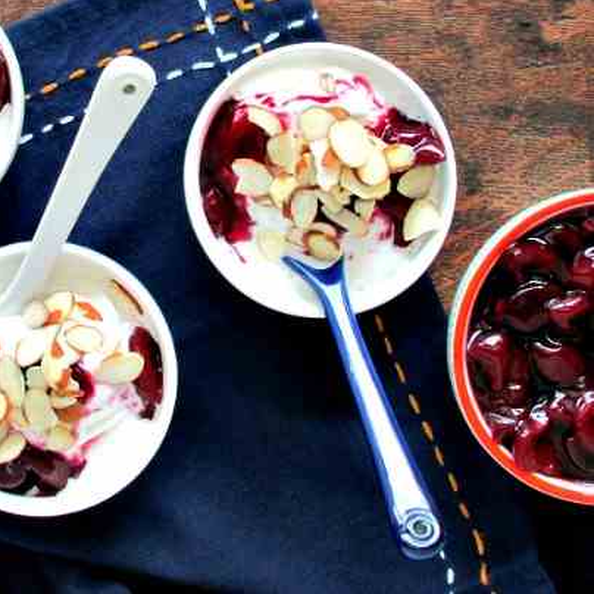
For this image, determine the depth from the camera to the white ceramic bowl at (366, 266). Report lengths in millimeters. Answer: 679
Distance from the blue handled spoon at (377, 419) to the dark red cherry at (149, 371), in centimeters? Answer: 8.1
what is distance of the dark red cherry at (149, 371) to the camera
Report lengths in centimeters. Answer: 67.6
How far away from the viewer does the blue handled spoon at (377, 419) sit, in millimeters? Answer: 658
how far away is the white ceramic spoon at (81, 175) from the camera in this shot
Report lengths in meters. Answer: 0.642
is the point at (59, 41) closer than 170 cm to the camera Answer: Yes.
